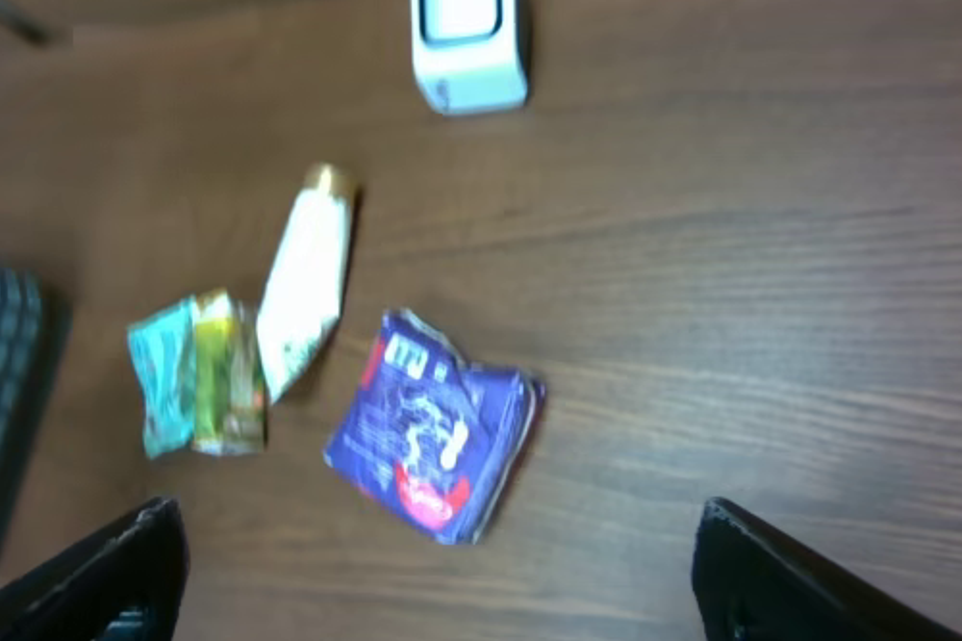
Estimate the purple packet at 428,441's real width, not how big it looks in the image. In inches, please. Roughly 4.8 in
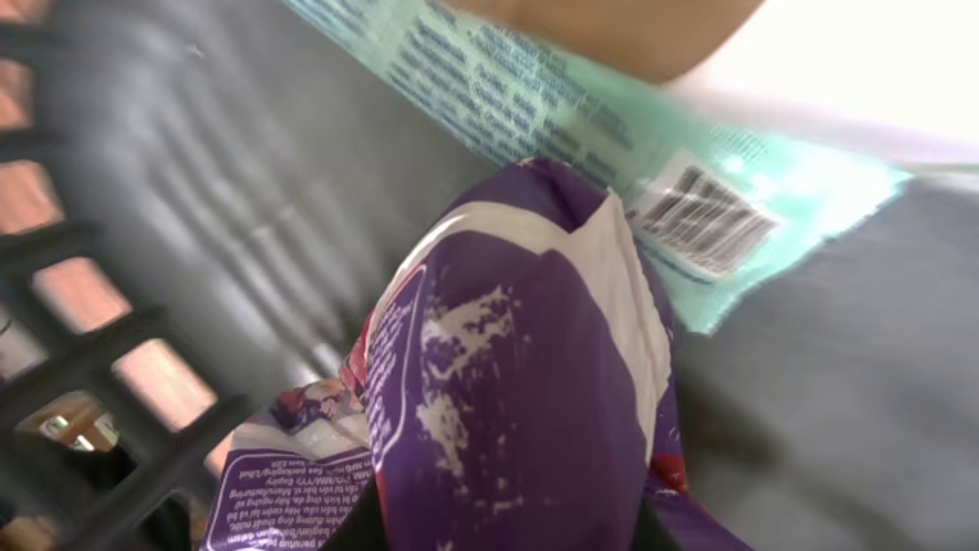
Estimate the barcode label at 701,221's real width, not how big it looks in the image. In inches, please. Roughly 0.9 in
